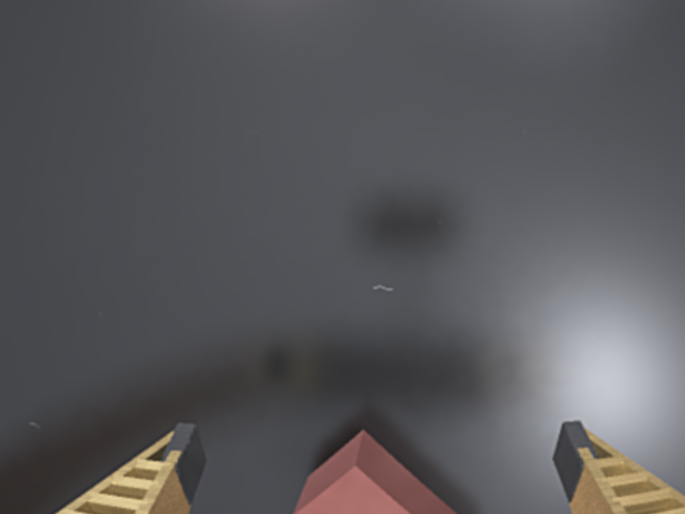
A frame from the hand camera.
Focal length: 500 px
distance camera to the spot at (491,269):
14.8 cm
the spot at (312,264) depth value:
15.5 cm
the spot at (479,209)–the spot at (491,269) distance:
1.9 cm
